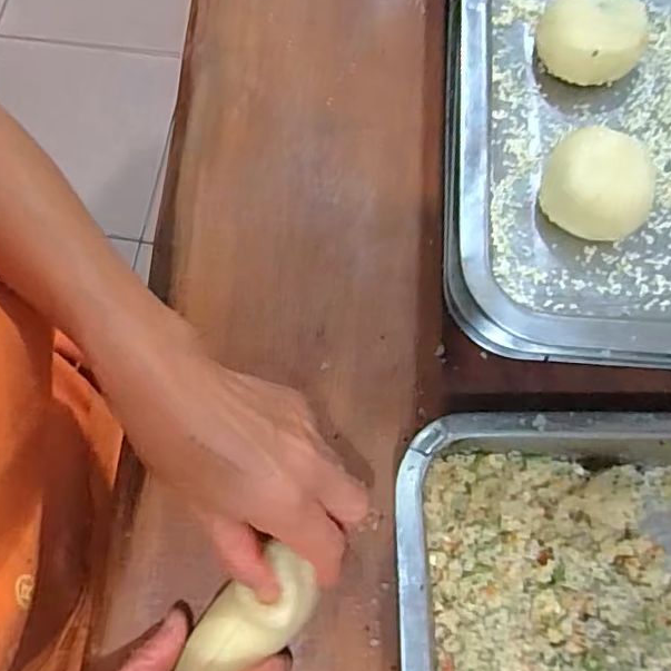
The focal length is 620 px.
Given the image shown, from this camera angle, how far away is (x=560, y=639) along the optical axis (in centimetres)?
28.5

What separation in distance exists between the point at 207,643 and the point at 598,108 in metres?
0.33

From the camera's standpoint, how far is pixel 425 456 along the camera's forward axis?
0.29m

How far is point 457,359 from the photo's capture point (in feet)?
1.16

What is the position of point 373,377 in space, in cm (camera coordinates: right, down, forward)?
(2.1, 2.3, 35.0)

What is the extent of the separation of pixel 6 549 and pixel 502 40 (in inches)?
14.10

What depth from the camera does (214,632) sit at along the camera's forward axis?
0.29 meters

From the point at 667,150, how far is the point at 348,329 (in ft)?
0.63

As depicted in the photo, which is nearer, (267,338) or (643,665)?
(643,665)

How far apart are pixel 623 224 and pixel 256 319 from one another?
19.7 centimetres

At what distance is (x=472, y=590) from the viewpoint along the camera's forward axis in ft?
0.94

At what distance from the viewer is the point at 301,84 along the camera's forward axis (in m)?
0.41

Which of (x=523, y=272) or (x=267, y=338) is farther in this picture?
(x=267, y=338)

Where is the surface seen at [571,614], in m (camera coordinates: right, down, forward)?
(0.108, 0.128, 0.291)

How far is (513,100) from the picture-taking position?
0.33 metres

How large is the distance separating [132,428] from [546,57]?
0.920ft

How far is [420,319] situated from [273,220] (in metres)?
0.11

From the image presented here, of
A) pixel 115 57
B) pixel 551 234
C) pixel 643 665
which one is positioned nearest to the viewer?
pixel 643 665

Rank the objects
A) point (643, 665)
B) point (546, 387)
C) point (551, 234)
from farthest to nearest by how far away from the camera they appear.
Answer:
point (546, 387) → point (551, 234) → point (643, 665)

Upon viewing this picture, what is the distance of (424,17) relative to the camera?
16.83 inches

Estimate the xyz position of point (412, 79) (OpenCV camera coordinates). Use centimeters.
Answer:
(5.0, -16.9, 40.6)

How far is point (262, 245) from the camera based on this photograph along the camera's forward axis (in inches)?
14.82

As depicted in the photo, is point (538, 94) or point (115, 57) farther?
point (115, 57)
